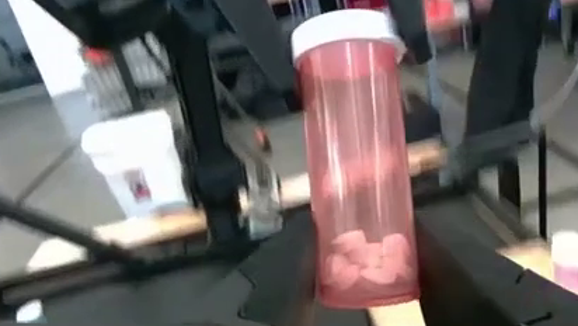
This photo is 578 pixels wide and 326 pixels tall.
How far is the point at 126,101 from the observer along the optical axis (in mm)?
2617

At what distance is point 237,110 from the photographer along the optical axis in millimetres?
3733

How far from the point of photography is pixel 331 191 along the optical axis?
10.5 centimetres

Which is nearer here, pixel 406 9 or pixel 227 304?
pixel 227 304

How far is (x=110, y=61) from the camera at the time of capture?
251.5cm

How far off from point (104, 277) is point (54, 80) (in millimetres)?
5236

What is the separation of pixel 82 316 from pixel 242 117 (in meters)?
3.20

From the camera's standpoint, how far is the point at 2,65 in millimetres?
5157

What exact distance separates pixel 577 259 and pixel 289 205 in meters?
0.43

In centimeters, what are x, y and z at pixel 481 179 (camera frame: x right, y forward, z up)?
(28.9, 66.0, -2.4)

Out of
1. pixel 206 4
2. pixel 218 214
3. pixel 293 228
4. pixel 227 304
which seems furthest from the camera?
pixel 218 214

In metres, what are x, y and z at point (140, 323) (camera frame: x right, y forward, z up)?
(-0.182, 0.577, -0.199)

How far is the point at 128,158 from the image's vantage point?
2.41m

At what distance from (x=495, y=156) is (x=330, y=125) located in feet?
2.07

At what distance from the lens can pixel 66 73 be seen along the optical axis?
521.4cm

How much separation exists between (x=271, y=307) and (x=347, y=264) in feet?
0.13

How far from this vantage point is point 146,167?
244.3 cm

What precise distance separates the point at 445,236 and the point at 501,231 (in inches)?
21.25

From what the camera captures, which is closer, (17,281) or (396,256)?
(396,256)

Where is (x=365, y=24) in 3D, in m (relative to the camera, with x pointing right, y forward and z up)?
(0.019, 0.108, 0.034)

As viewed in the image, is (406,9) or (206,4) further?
(206,4)

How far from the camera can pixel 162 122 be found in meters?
2.44

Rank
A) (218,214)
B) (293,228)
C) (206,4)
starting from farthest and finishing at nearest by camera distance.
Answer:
(218,214) > (206,4) > (293,228)
